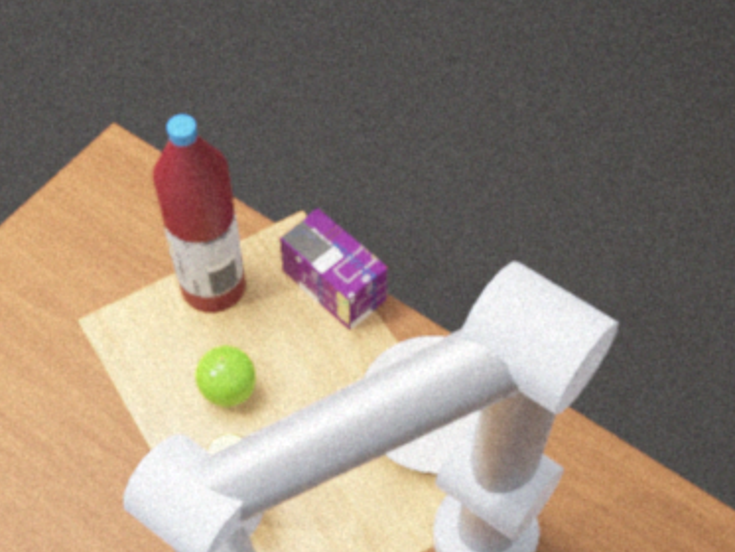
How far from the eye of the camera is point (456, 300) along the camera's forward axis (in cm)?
236.1

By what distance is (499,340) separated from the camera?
957 millimetres

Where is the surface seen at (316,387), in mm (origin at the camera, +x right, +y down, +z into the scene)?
(-64, 140, 1462)

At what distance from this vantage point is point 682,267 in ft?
7.90

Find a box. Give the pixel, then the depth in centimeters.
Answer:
(334, 269), 147.0 centimeters

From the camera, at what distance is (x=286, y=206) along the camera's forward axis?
249.4 centimetres

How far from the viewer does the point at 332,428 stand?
99.8 centimetres

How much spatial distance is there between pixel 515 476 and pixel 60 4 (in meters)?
2.09

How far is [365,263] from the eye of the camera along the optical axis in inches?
58.09

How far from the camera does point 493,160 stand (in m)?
2.56

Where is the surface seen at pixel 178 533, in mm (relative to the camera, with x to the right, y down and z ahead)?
(-169, 229, 1024)

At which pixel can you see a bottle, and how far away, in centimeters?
(200,219), 135.9 centimeters

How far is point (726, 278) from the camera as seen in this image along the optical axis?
2.39 meters
